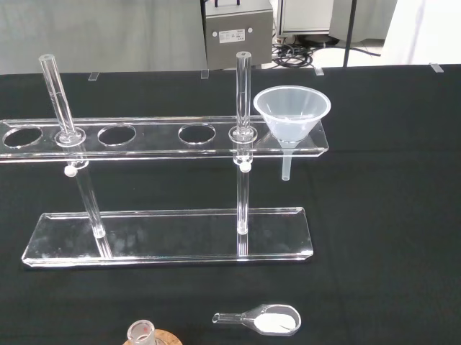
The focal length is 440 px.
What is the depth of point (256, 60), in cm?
199.9
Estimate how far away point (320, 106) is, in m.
0.526
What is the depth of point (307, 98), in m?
0.541
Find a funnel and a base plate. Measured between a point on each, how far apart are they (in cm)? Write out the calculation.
Funnel: at (292, 111), depth ≈ 54.8 cm
Base plate: at (181, 235), depth ≈ 65.0 cm
Difference in the image plane ≈ 22.6 cm
Depth difference = 65.0 − 54.8 = 10.2 cm
Distance = √(difference in the image plane² + depth difference²) = √(22.6² + 10.2²) = 24.8 cm
